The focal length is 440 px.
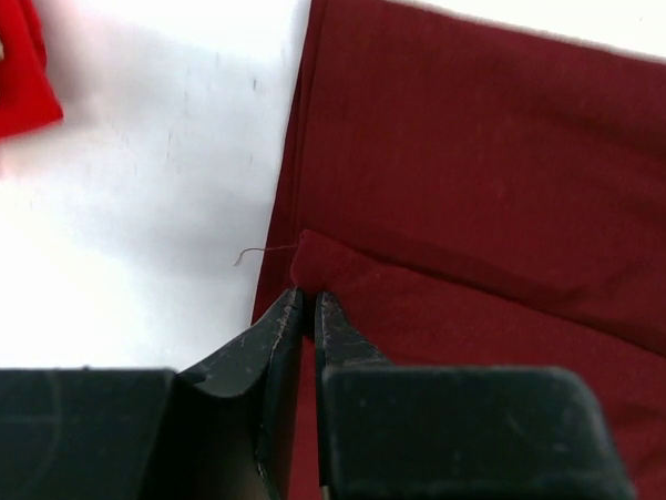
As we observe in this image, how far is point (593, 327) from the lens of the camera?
0.19m

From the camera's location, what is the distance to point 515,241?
0.592 ft

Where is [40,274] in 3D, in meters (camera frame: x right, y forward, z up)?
(-0.132, 0.192, -0.011)

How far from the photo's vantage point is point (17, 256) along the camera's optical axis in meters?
0.19

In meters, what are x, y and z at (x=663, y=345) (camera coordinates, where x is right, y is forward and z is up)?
(0.142, 0.188, -0.041)

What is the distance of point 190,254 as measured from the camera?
18.8 cm

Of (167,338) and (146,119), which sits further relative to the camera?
(167,338)

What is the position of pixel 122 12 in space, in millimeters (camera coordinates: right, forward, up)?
(-80, 163, 91)

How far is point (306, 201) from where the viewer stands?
18.0cm

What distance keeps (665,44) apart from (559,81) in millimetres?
40

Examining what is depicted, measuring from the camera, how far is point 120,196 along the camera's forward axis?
182mm

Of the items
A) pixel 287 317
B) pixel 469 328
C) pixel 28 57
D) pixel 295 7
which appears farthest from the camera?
pixel 469 328

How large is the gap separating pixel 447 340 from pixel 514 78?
0.356 feet

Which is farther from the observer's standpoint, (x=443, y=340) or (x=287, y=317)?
(x=443, y=340)

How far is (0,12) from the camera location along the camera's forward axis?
5.10 inches

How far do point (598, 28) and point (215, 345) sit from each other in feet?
0.66

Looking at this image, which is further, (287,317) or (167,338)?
(167,338)

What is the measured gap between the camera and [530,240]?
180 millimetres

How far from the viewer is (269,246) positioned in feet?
0.61

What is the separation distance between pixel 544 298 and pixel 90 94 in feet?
0.67

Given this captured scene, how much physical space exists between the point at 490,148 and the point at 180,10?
0.13 metres

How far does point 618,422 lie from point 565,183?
11.2 cm

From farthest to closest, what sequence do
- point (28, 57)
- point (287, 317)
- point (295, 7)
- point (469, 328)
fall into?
point (469, 328), point (295, 7), point (28, 57), point (287, 317)
